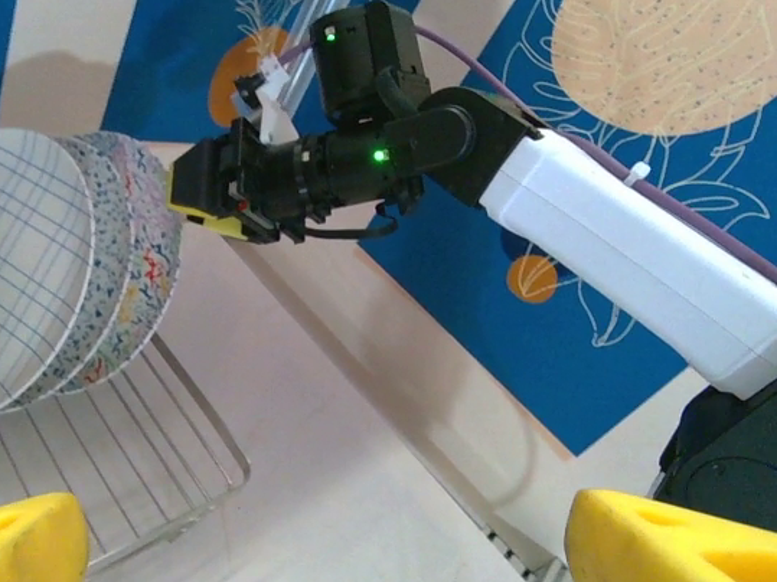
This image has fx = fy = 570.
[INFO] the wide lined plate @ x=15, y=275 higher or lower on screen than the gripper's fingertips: Higher.
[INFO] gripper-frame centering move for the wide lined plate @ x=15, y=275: Left: 0.25 meters, down: 0.10 meters.
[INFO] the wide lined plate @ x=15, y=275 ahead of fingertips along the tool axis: 0.35 meters.
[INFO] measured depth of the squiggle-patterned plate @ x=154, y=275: 0.47 meters.
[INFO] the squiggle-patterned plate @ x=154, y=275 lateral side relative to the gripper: Left.
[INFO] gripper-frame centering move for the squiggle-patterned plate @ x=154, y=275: Left: 0.14 meters, down: 0.10 meters.
